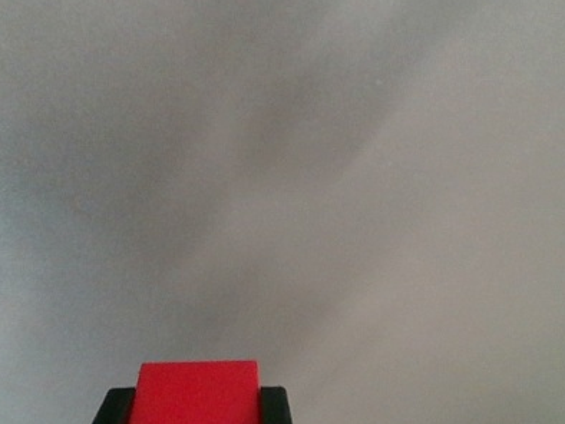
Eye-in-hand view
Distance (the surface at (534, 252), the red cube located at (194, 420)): 0.211 m
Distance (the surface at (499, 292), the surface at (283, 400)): 0.187 m
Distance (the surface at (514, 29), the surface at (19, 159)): 0.198 m
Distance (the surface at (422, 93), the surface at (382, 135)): 0.023 m
